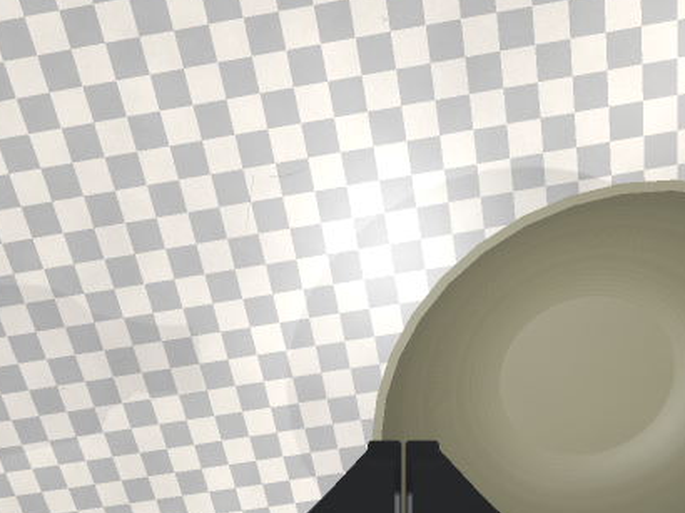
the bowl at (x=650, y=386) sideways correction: right: 9.8 cm
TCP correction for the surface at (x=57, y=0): left: 11.3 cm, then up: 10.5 cm
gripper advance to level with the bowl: 11.6 cm
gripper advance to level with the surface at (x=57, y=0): 11.1 cm
